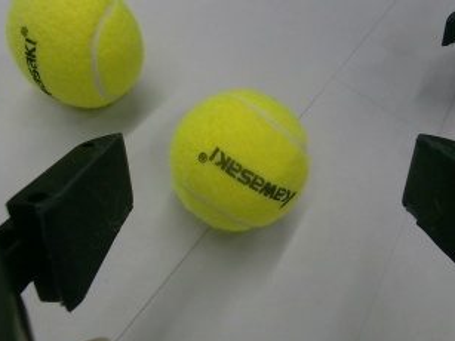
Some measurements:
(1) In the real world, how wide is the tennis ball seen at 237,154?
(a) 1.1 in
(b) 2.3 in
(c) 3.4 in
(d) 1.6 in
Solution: (b)
